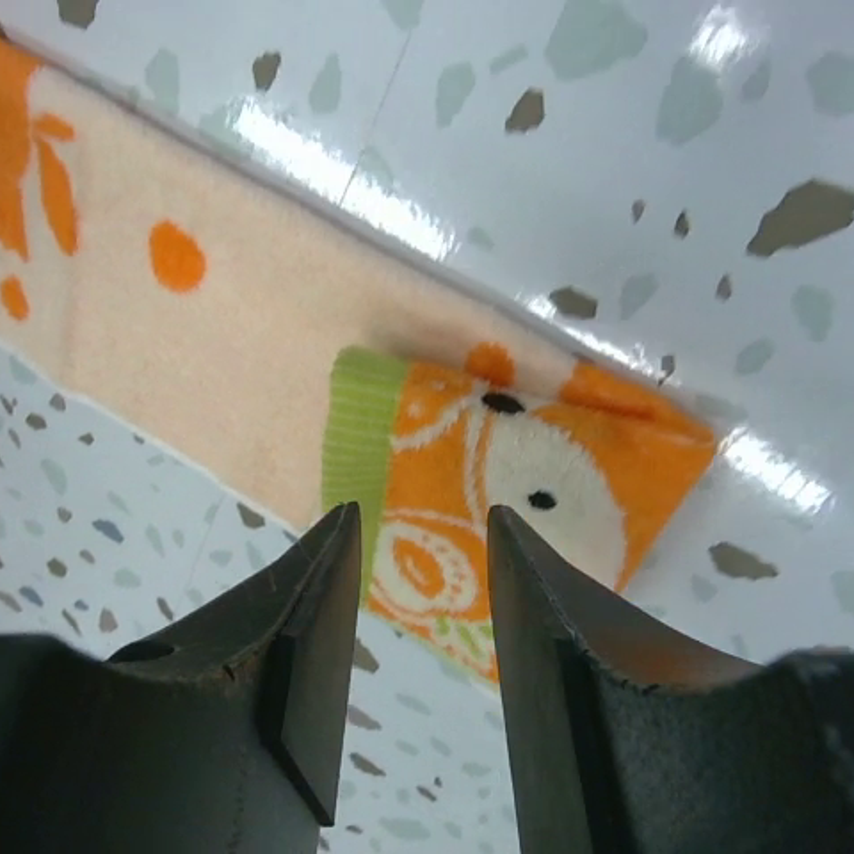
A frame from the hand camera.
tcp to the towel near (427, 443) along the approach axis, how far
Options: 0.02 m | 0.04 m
0.04 m
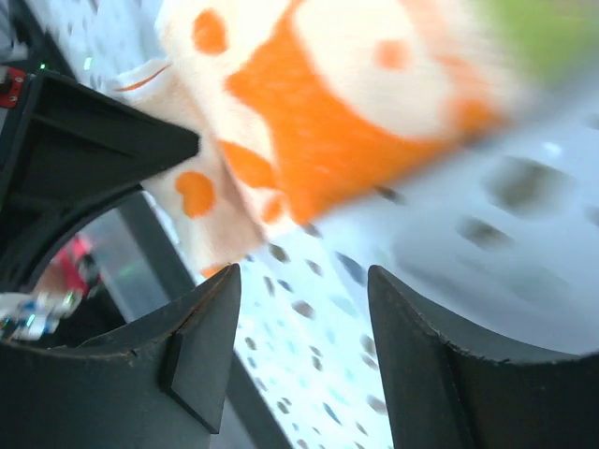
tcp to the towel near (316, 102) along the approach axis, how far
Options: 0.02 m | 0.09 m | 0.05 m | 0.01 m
0.05 m
